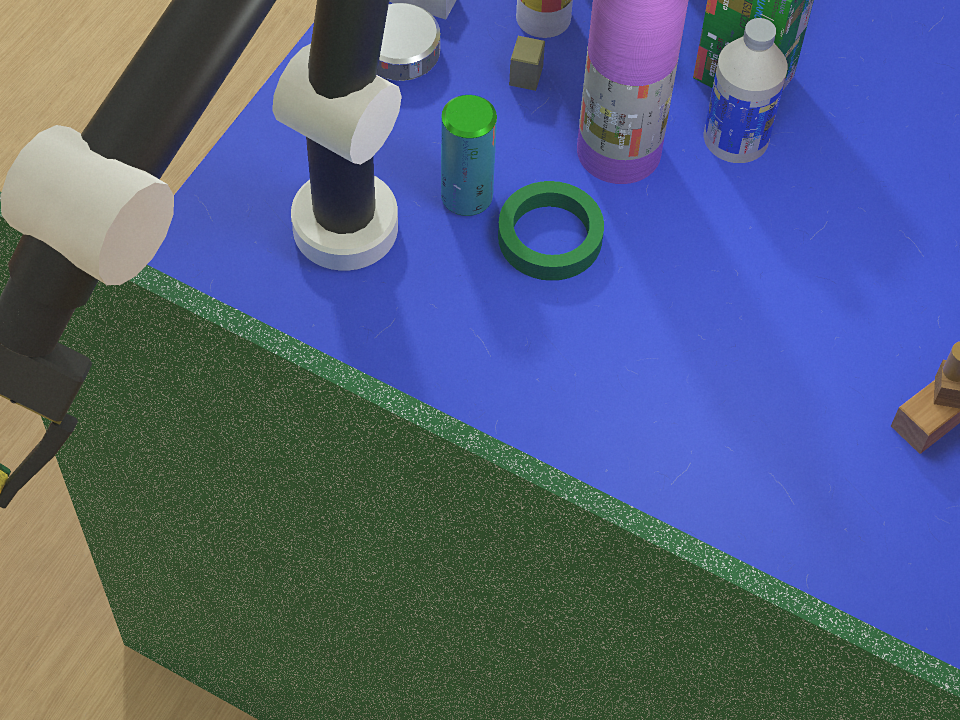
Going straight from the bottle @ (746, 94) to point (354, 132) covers 0.4 m.
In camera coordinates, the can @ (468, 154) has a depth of 1.8 m.
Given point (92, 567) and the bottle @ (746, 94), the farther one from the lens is point (92, 567).
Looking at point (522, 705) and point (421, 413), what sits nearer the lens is point (421, 413).
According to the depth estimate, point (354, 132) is 1.6 m from the camera.
